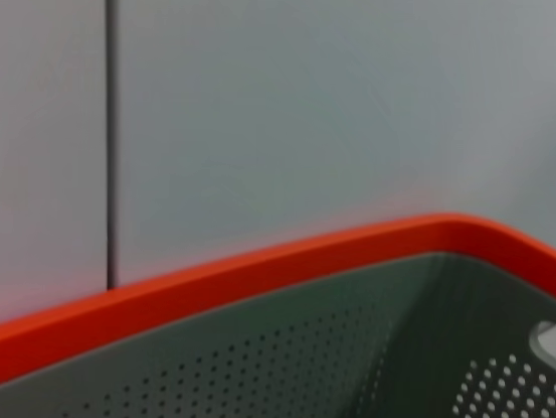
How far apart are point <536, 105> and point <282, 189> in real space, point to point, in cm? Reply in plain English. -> The segment joining point <536, 105> and point <282, 189> has a length of 21.3 cm.
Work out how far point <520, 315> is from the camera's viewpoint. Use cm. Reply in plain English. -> The distance from the camera to point <520, 315> is 38.4 cm.
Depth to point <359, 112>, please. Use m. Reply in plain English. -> In camera coordinates, point <359, 112> has a depth of 0.317 m.
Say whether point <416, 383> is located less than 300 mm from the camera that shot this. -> no
